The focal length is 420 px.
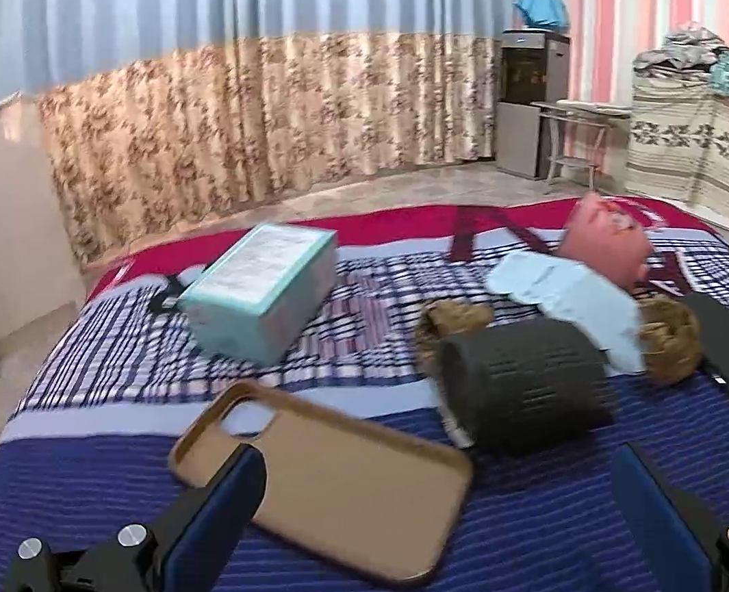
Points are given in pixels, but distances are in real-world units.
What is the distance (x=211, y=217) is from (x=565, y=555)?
2.331 meters

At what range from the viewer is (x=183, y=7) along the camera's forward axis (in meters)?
1.609

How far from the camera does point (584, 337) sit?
0.191 meters

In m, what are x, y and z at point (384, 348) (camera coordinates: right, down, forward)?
(0.013, 0.034, 0.275)

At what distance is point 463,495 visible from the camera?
0.171m

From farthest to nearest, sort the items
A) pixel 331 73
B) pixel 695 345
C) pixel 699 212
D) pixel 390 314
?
pixel 331 73
pixel 699 212
pixel 390 314
pixel 695 345

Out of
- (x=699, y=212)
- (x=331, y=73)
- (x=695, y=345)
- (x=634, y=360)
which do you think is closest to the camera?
(x=695, y=345)

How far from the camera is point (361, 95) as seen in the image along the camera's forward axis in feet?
7.705

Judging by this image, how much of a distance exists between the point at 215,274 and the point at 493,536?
0.235 m

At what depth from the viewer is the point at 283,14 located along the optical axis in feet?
6.165

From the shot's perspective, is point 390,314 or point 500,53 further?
point 500,53

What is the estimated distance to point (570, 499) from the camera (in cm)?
16.3

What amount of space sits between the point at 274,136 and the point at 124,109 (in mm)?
865

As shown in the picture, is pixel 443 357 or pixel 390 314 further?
pixel 390 314

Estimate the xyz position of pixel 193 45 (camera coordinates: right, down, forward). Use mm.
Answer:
(-911, -1258, 1738)

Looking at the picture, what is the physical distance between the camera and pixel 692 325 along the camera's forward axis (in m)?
0.200

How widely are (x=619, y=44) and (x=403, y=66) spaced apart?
54.07 inches

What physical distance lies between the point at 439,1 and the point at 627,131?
1.423 m

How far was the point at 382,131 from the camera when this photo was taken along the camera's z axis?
252.3 centimetres

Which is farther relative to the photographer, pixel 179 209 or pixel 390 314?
pixel 179 209

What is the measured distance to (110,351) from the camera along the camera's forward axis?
28.6 centimetres

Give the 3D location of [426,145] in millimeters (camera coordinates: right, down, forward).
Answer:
(388, -1011, 2686)

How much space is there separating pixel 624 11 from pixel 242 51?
2221mm
